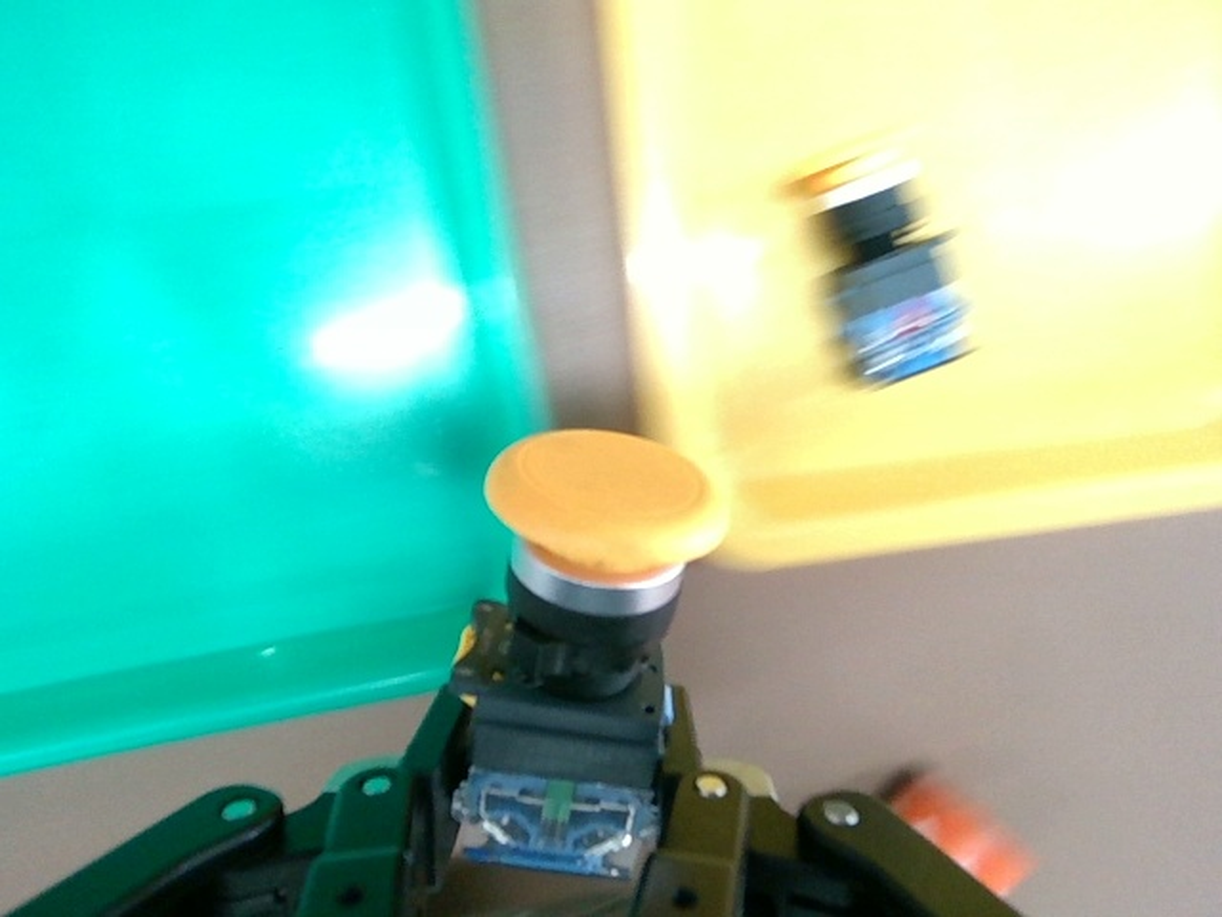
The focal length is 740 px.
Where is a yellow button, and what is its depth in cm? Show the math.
Location: (613, 507)
Opposite edges: (489, 506), (724, 506)
Size in the image = 724 − 489 = 235 px
Physical size ≈ 4.2 cm
Depth = focal length × physical size / size in the image = 740 × 4.2 / 235 = 13.2 cm
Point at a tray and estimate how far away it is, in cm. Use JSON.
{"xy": [1058, 125], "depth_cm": 26.4}
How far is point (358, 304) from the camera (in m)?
0.251
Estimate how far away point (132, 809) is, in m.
0.265
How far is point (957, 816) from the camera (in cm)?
27.4
